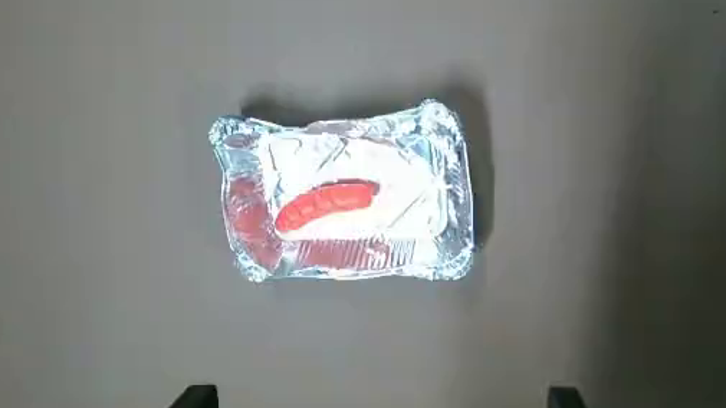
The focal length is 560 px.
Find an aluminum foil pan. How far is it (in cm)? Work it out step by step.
Pixel: (450, 252)
Endpoints: (222, 208), (471, 187)
Size in the image = √((471 - 222)² + (208 - 187)²) = 250 px
Actual size ≈ 22.9 cm
Distance = focal length · actual size / size in the image = 560 · 22.9 / 250 = 51.3 cm
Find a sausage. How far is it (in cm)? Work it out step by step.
Pixel: (328, 204)
Endpoints: (276, 217), (379, 185)
Size in the image = √((379 - 276)² + (217 - 185)²) = 108 px
Actual size ≈ 10.7 cm
Distance = focal length · actual size / size in the image = 560 · 10.7 / 108 = 55.5 cm
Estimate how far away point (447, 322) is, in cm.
55.9
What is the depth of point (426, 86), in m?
0.49
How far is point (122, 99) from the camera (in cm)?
53.2
